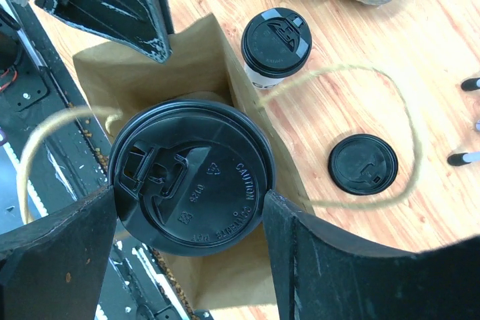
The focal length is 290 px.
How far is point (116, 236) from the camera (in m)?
0.477
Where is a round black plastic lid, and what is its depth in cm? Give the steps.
Pixel: (277, 36)
Edge pixels: (241, 43), (311, 43)
Size in pixels = 311 - 241 = 70 px
Actual size ≈ 8.7 cm
Depth = focal length * actual size / size in pixels = 290 * 8.7 / 70 = 36.0 cm
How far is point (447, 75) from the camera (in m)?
0.461
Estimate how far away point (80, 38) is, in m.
0.498
